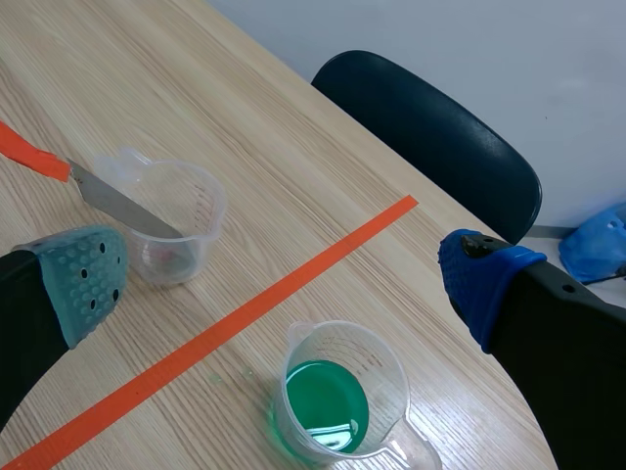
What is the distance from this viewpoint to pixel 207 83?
22.83 inches

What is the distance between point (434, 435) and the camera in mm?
338

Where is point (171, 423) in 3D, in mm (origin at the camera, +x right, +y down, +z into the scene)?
(-111, 144, 286)

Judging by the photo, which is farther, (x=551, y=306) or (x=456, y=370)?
(x=456, y=370)

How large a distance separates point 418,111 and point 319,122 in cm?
16.2

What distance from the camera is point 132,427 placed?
277 mm

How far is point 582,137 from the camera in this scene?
127.7cm

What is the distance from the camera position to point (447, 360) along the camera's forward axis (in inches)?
15.35

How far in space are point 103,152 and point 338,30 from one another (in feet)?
2.14

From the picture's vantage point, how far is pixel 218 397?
0.31m

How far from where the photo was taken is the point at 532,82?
3.530ft

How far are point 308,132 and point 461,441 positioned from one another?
1.422 feet

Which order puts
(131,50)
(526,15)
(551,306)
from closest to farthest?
(551,306) → (131,50) → (526,15)

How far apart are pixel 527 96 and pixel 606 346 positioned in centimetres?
125.9

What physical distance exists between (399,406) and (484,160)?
1.409 ft

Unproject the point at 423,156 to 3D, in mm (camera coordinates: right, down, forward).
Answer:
(167, -123, 615)

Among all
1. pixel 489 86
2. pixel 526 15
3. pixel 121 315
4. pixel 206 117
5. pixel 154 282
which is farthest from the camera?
pixel 489 86

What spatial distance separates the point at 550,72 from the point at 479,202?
0.75 meters

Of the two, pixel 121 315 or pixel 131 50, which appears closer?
pixel 121 315

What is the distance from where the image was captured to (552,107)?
115.8 centimetres

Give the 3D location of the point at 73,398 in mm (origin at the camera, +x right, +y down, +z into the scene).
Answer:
(-181, 122, 279)

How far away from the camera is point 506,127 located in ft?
3.91

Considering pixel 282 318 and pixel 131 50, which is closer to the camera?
pixel 282 318
